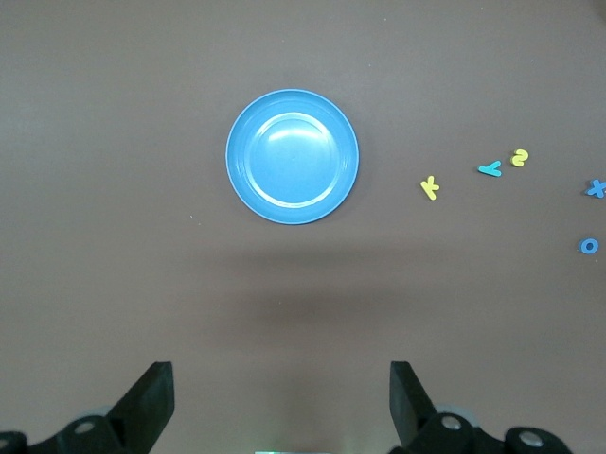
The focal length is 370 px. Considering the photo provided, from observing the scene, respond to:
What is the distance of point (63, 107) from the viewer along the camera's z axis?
1.874 feet

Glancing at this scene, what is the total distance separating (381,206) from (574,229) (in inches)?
11.84

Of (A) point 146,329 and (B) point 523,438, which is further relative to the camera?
(A) point 146,329

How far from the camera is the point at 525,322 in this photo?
1.941ft

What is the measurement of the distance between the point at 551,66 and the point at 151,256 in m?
0.68

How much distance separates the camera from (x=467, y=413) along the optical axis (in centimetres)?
62.4

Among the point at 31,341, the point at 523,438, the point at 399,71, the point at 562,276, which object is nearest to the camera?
the point at 523,438

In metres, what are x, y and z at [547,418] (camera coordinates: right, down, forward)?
(0.411, 0.319, 0.618)

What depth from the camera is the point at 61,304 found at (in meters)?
0.63

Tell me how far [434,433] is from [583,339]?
65.5 centimetres

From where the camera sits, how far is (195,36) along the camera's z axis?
1.779 feet

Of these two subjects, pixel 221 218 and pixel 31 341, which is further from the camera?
pixel 31 341

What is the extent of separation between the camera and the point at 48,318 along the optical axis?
0.64m

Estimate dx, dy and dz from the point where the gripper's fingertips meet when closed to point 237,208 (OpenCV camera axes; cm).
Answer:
(-9.9, -9.8, 42.0)

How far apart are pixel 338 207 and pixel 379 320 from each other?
19.8 centimetres

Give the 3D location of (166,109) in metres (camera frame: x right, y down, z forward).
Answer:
(-0.216, -0.188, 0.563)

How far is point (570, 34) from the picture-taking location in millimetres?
515

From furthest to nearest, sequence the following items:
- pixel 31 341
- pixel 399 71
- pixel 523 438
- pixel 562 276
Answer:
pixel 31 341 > pixel 562 276 > pixel 399 71 > pixel 523 438

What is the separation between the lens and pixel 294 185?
1.857 ft

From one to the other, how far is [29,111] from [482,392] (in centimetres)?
86.9

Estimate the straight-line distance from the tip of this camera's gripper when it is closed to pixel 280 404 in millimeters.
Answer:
535

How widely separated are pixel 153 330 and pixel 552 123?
0.71 meters

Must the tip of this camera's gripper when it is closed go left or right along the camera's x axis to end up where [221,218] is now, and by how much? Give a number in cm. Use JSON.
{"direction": "left", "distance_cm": 12.6}

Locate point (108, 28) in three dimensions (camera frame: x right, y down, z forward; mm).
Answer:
(-297, -305, 547)

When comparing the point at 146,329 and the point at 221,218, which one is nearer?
the point at 221,218

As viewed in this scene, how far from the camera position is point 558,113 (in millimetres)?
535

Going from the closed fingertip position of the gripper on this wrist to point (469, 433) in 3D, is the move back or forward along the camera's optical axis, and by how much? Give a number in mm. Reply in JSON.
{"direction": "back", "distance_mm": 65}
